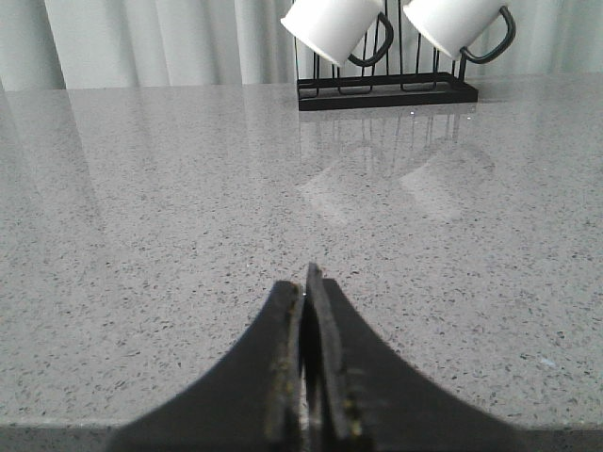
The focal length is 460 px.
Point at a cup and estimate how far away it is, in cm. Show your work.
Position in the image: (450, 24)
Endpoints: (419, 32), (514, 32)
Apparent span = 514 - 419 = 95 px
True span ~ 10.4 cm
Depth = focal length * true span / apparent span = 460 * 10.4 / 95 = 50.4 cm
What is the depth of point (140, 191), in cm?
38.2
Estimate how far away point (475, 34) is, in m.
0.538
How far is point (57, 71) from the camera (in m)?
0.782
